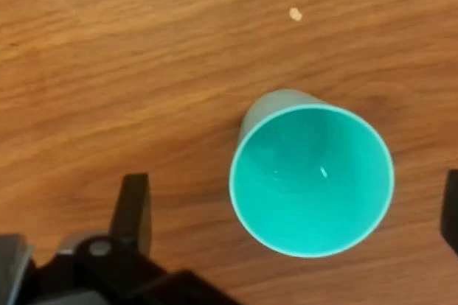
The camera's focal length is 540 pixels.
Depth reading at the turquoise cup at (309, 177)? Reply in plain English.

234 millimetres or so.

